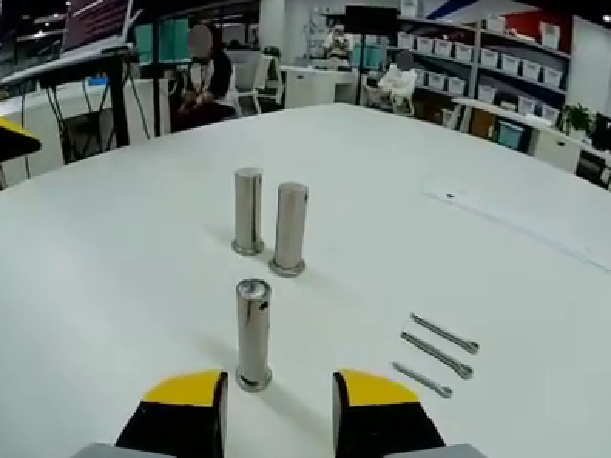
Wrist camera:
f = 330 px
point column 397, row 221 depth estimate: 32.3 cm.
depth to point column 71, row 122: 172.4 cm.
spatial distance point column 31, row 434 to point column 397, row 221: 33.8 cm.
